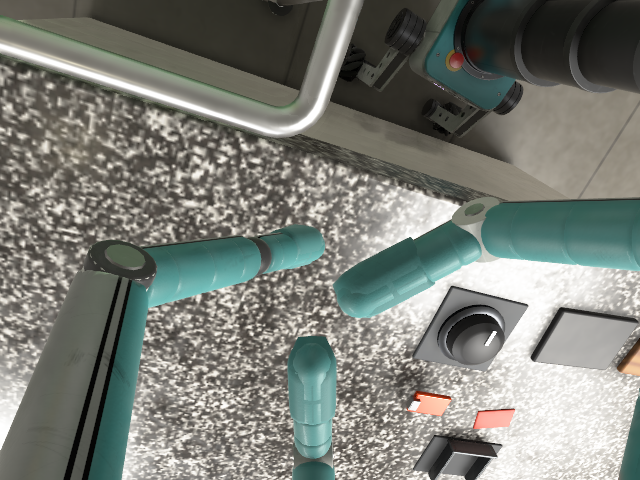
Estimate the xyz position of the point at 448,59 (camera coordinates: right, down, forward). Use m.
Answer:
(0.291, -0.409, 0.989)

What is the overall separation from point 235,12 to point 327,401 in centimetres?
133.1

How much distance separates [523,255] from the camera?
10.4cm

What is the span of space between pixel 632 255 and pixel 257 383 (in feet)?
1.974

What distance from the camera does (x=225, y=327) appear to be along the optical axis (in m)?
0.576

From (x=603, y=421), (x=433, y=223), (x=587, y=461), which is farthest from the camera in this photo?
(x=587, y=461)

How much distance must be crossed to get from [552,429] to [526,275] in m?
0.356

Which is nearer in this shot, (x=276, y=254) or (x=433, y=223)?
(x=276, y=254)

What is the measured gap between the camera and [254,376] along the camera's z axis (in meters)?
0.622

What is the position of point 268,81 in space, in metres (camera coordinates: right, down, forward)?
(-0.152, -0.467, 1.286)

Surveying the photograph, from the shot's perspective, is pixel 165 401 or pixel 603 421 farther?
pixel 603 421

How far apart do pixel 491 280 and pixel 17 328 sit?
612 millimetres

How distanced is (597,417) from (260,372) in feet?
2.003

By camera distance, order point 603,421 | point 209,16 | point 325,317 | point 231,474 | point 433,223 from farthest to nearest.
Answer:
1. point 209,16
2. point 603,421
3. point 231,474
4. point 325,317
5. point 433,223

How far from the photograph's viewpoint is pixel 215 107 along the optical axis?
33.9 cm

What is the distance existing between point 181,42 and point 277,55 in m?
0.277

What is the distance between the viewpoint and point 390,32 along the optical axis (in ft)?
3.413

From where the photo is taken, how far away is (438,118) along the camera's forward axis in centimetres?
133.1

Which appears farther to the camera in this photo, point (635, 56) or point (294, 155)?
point (635, 56)

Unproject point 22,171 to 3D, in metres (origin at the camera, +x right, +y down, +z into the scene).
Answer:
(-0.307, -0.071, 0.450)

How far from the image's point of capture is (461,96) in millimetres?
1046

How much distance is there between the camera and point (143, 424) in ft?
2.088

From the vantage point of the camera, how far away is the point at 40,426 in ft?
0.185
